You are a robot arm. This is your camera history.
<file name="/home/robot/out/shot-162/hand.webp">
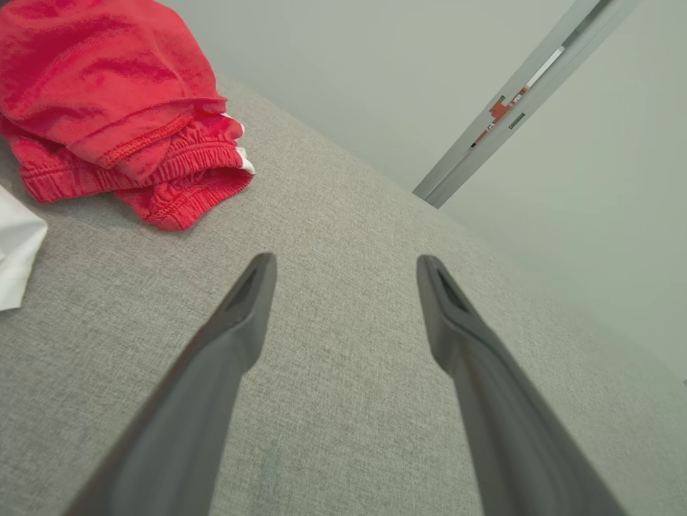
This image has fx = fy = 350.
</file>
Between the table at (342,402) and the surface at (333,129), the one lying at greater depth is the surface at (333,129).
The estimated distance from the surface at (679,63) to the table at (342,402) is seven hundred ninety-six millimetres.
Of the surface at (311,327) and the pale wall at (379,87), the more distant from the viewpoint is the pale wall at (379,87).
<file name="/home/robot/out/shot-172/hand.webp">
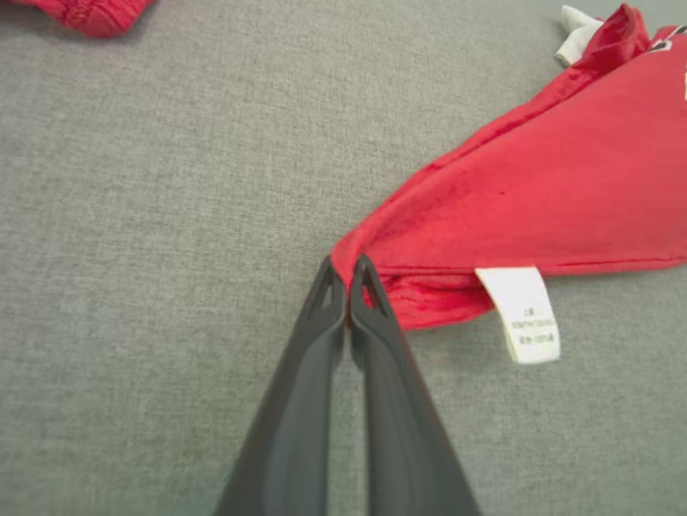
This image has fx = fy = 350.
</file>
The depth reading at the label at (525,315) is one hundred twelve millimetres.
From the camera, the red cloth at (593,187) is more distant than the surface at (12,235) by fifty-three millimetres.
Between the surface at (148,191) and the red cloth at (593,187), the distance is one hundred eighty-two millimetres.
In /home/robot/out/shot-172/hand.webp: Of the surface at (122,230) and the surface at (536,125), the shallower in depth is the surface at (122,230).
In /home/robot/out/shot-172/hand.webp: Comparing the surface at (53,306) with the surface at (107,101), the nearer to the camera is the surface at (53,306).
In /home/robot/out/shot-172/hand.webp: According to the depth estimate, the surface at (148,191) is one hundred eighteen millimetres from the camera.
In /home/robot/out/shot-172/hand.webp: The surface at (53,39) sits one hundred thirty millimetres from the camera.
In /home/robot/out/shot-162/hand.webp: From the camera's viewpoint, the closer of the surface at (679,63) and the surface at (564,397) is the surface at (564,397).
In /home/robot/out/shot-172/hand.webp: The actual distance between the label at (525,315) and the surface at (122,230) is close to one hundred thirty-three millimetres.
